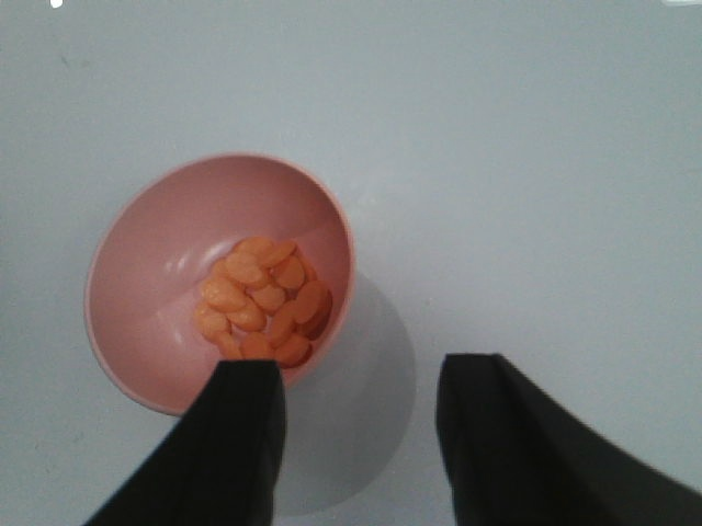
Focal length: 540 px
Q: What distance is the spot at pixel <634, 214> from the camera at? [inches]
A: Approx. 11.7 inches.
Q: how far behind the spot at pixel <558, 456>, depth-wise, is the spot at pixel <242, 248>? [inches]
A: Approx. 9.3 inches.
Q: Which of these is closer to the viewer: the spot at pixel <37, 152> or the spot at pixel <607, 79>?
A: The spot at pixel <607, 79>.
